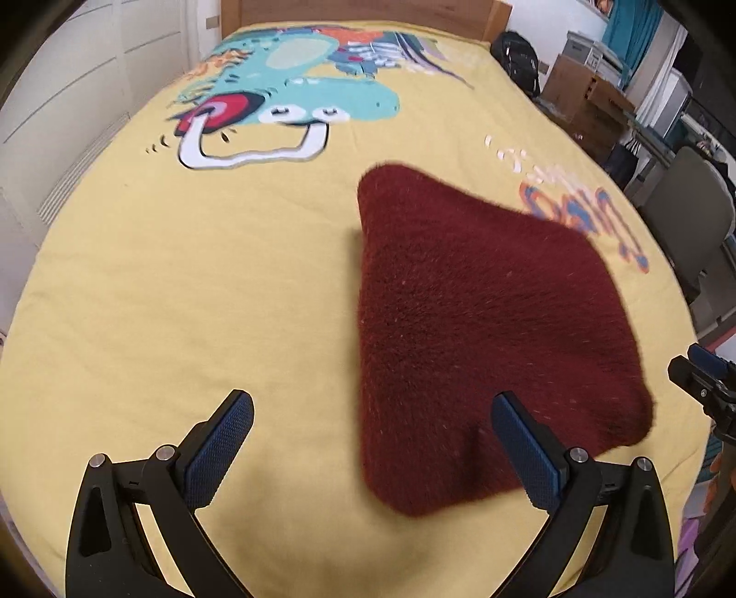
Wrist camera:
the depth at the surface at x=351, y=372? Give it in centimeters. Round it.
about 21cm

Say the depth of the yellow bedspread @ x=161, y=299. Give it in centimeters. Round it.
about 21cm

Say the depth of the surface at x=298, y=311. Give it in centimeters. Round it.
about 22cm

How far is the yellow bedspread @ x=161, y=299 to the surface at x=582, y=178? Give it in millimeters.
about 784mm

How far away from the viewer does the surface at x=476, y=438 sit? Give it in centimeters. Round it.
about 13cm

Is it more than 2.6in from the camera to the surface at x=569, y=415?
yep

